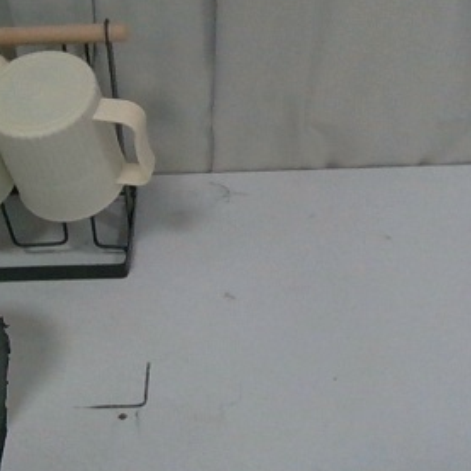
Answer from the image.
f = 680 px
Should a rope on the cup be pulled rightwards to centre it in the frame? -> yes
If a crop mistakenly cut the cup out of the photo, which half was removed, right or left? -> left
